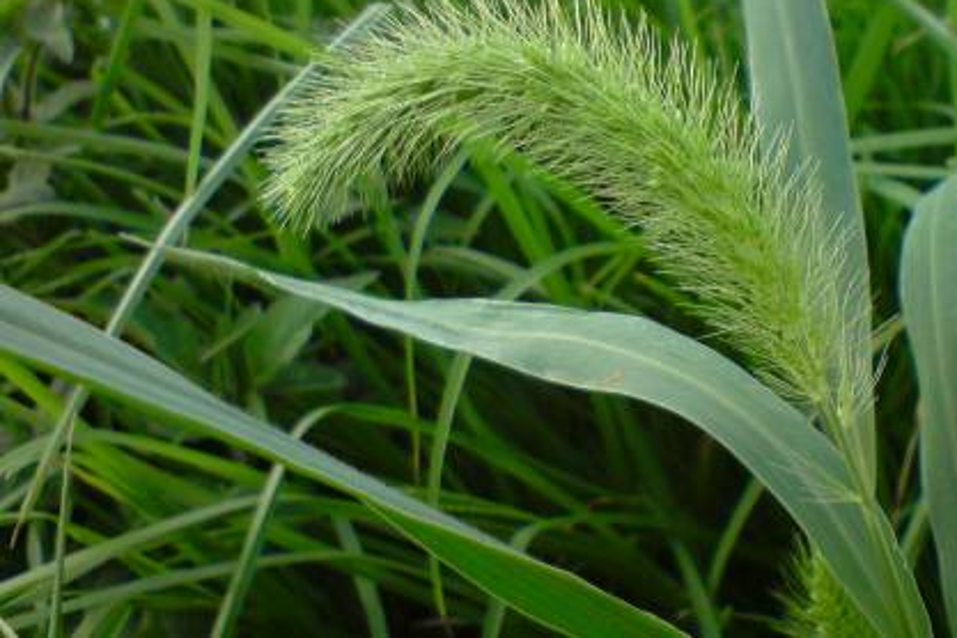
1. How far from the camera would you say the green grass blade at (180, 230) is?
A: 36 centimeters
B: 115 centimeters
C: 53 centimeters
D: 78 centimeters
A: 36 centimeters
